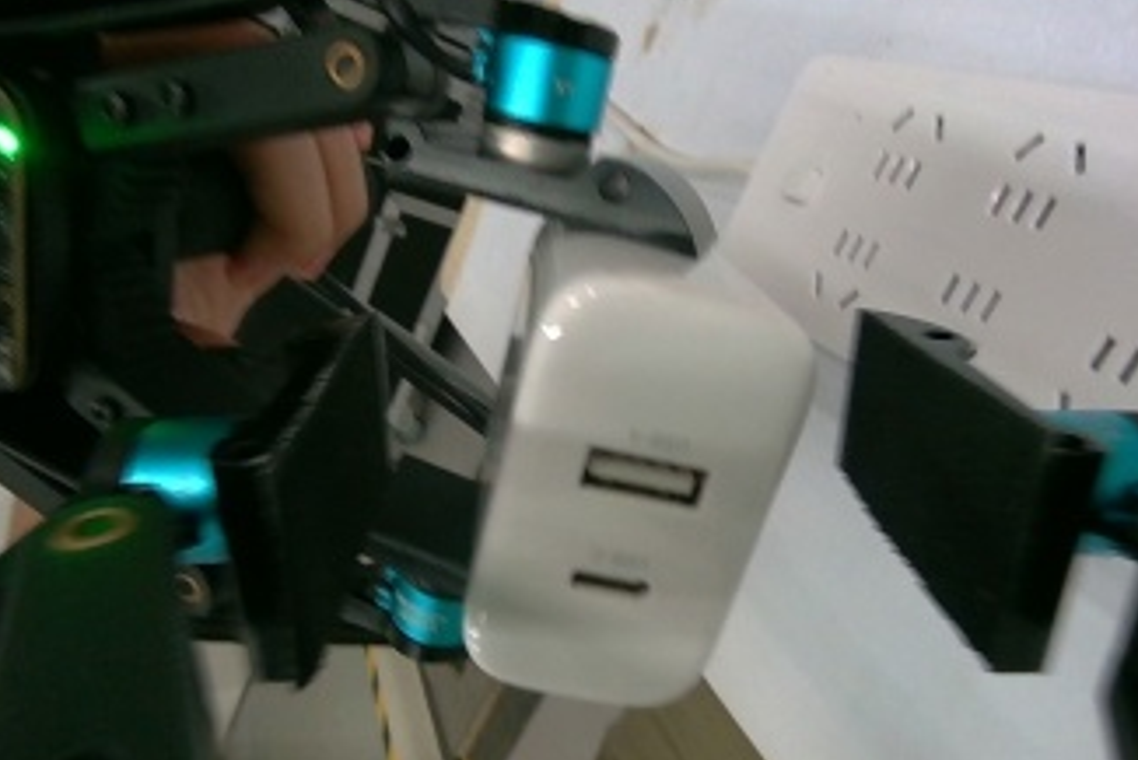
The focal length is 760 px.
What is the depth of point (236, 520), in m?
0.078
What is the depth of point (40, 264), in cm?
9.8
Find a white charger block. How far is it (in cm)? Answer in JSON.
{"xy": [660, 397], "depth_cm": 6.0}
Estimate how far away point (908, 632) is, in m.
0.218
